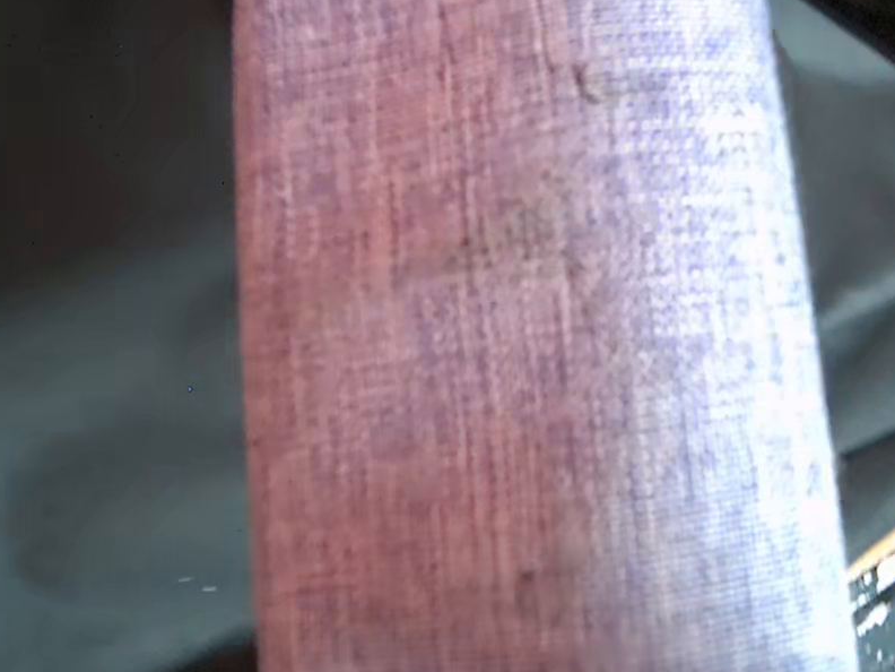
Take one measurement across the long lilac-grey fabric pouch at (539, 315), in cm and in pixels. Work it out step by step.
Physical size ≈ 6.0 cm
Opposite edges: (242, 338), (808, 296)
Apparent size = √((808 - 242)² + (338 - 296)²) = 568 px
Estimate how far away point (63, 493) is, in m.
0.175
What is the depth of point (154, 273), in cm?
17.1
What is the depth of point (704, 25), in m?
0.080
